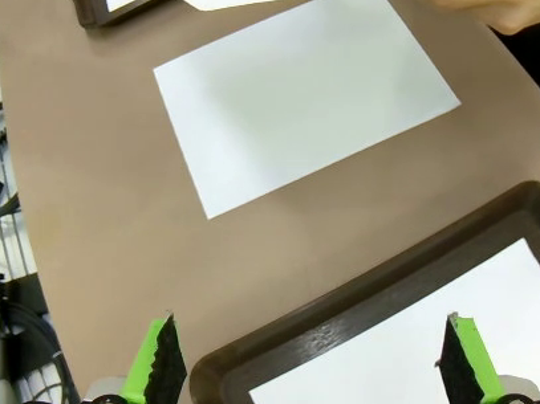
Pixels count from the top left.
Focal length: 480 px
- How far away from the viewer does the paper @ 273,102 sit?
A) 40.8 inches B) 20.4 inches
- B)
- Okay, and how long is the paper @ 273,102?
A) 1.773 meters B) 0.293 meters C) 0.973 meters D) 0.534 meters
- B)
